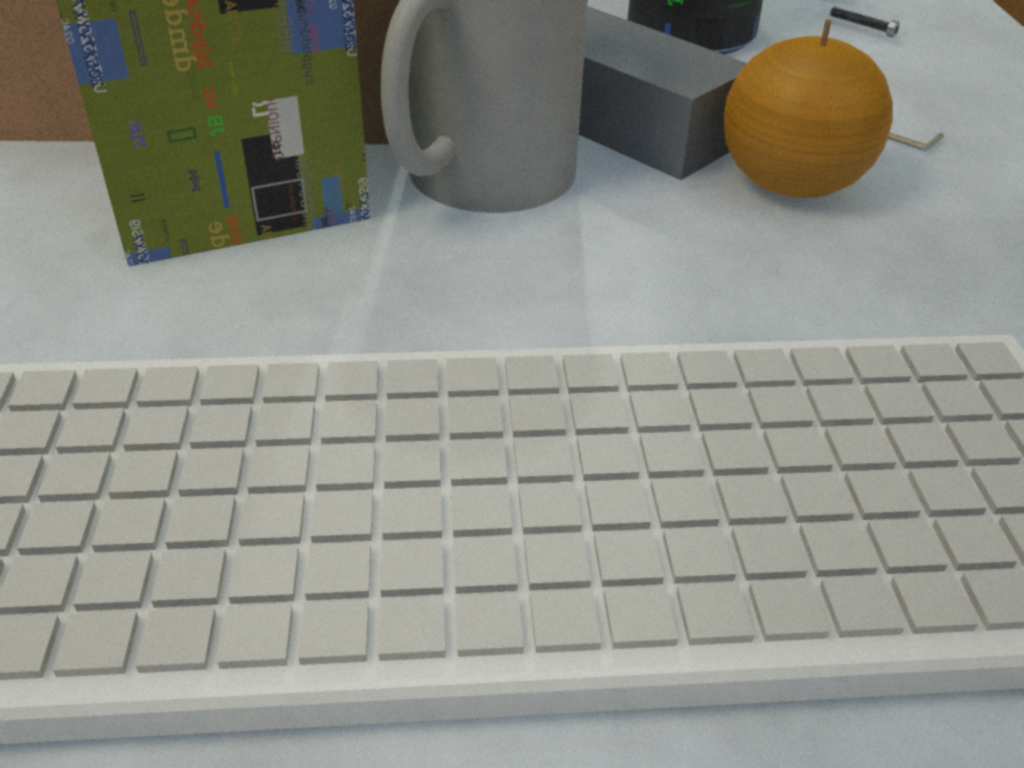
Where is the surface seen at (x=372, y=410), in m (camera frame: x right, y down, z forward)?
(-0.042, 0.008, 0.309)

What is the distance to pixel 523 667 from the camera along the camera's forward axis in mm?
245

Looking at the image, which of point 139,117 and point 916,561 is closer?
point 916,561

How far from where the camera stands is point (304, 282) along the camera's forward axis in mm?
388

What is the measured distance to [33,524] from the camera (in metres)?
0.27

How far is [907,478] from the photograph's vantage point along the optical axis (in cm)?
29.6

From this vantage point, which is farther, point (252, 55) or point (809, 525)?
point (252, 55)

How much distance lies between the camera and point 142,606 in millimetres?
256

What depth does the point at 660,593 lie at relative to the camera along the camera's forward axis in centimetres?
25.9

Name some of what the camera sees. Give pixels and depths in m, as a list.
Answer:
- bolt (866, 21): 0.589 m
- mug (485, 99): 0.397 m

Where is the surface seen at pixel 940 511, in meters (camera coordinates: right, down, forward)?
(0.120, 0.036, 0.283)

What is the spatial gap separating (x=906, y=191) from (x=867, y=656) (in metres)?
0.27

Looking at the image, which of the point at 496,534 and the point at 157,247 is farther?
the point at 157,247

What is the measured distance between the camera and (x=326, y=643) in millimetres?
245

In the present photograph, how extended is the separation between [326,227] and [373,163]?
0.186ft

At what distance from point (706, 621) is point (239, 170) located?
0.25 metres

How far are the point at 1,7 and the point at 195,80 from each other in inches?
5.32

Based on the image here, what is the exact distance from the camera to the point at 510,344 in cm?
36.2
